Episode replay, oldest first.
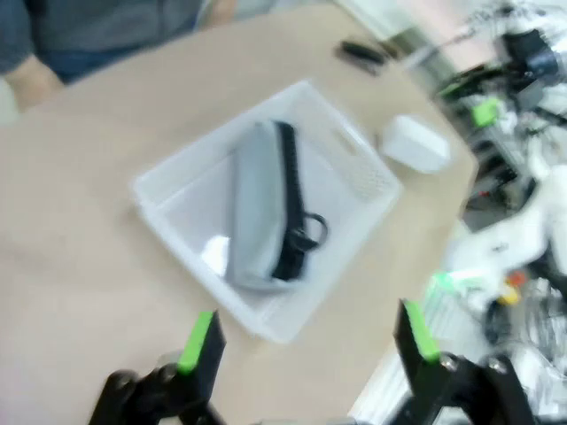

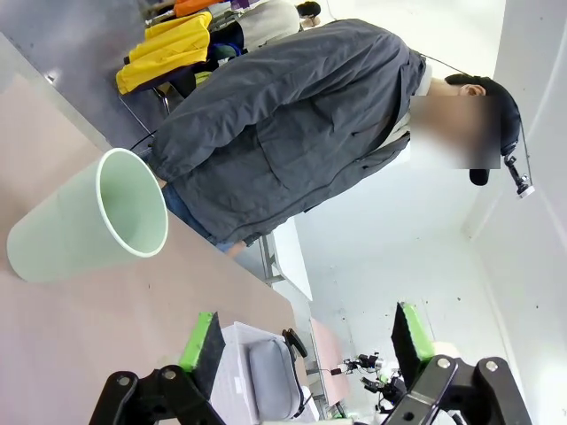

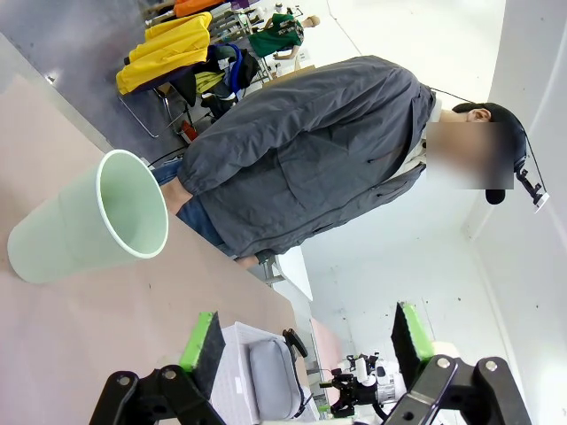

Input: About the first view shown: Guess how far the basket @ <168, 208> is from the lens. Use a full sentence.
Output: The camera sees the basket @ <168, 208> at a depth of 14.2 inches.
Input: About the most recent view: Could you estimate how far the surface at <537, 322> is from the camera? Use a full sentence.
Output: The surface at <537, 322> lies at roughly 82.1 inches from the camera.
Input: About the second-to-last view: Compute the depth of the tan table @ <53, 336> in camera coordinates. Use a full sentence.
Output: Measured from the camera, the tan table @ <53, 336> is 9.8 inches away.
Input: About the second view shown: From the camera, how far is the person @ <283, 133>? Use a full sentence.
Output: By my estimate, the person @ <283, 133> is 25.4 inches from the camera.
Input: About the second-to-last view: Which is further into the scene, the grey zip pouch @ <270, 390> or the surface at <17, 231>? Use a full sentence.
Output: Between the grey zip pouch @ <270, 390> and the surface at <17, 231>, the object deeper in the scene is the grey zip pouch @ <270, 390>.
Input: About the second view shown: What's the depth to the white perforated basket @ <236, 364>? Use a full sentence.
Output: The z-distance from the camera to the white perforated basket @ <236, 364> is 19.6 inches.
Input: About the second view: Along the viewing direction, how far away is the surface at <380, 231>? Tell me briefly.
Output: The scene depth at the surface at <380, 231> is 137.9 inches.
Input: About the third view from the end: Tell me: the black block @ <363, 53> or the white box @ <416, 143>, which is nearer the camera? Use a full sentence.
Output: From the camera's viewpoint, the closer of the black block @ <363, 53> and the white box @ <416, 143> is the white box.
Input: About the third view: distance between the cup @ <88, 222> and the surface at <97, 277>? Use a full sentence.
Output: Measured point to point, the cup @ <88, 222> and the surface at <97, 277> are 7.9 inches apart.
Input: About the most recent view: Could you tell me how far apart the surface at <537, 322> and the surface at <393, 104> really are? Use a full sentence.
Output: The vector from the surface at <537, 322> to the surface at <393, 104> has a length of 102.9 inches.
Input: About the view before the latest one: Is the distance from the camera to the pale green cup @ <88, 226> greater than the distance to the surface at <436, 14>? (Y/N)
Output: N.
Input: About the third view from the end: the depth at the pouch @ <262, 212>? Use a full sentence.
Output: The distance from the camera to the pouch @ <262, 212> is 14.1 inches.
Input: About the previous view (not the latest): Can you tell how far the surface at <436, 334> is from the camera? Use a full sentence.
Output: The surface at <436, 334> has a depth from the camera of 119.1 inches.
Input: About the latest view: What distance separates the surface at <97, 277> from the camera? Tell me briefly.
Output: The scene depth at the surface at <97, 277> is 13.7 inches.
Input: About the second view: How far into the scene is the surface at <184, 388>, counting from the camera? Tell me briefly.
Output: The scene depth at the surface at <184, 388> is 3.5 inches.
